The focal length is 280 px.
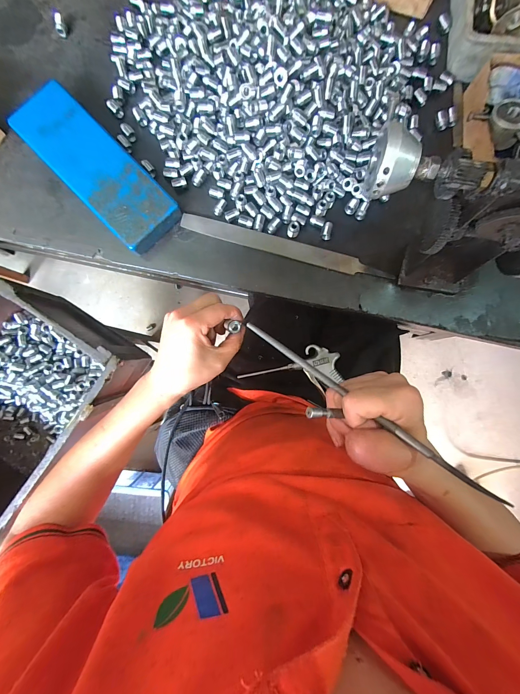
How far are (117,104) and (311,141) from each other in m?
0.281

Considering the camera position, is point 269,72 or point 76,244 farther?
point 76,244

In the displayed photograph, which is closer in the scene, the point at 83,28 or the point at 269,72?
the point at 269,72

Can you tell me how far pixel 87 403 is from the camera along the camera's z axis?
425 millimetres

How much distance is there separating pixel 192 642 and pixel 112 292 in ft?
3.390

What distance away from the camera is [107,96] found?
1.298ft

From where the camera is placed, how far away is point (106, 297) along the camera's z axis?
994mm

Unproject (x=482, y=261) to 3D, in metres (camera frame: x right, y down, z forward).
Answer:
(0.266, -0.102, 0.337)

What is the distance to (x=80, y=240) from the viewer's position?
15.67 inches

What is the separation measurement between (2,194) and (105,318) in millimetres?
629

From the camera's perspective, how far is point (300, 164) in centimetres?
36.9

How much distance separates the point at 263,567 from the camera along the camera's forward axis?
191 mm

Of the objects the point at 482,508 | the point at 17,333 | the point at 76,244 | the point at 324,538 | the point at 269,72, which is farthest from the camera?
the point at 17,333

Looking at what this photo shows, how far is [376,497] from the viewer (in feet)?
0.846

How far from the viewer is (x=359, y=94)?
38.0 centimetres

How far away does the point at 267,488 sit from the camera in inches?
10.53

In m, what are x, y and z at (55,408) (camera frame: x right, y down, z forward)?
(-0.380, 0.114, 0.520)

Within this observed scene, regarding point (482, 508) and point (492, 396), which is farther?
point (492, 396)

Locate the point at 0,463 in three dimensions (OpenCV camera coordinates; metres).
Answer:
(-0.538, 0.240, 0.581)

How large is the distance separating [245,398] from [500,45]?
57.8cm

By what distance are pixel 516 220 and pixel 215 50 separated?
42.7 centimetres

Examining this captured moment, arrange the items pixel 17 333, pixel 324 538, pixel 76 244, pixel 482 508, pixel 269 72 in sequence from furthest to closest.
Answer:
pixel 17 333, pixel 76 244, pixel 269 72, pixel 482 508, pixel 324 538

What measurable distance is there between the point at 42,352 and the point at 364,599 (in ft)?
2.002
